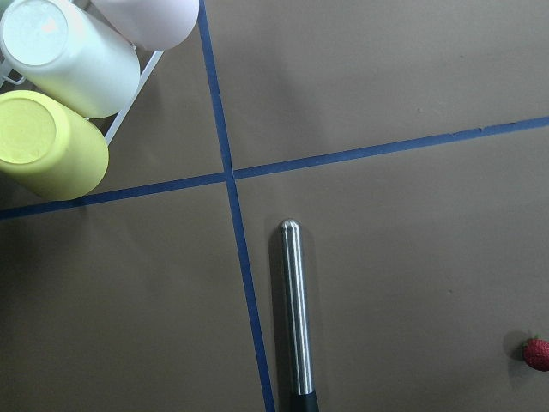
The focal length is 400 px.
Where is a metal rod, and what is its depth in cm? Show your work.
Pixel: (296, 298)
Opposite edges: (290, 219), (303, 394)
Apparent size = sqrt((303 - 290)**2 + (394 - 219)**2) = 175 px
Actual size ~ 17.4 cm
Distance from the camera = focal length * actual size / apparent size = 400 * 17.4 / 175 = 39.8 cm
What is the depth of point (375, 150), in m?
0.41
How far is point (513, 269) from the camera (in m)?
0.41
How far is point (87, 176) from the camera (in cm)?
30.9
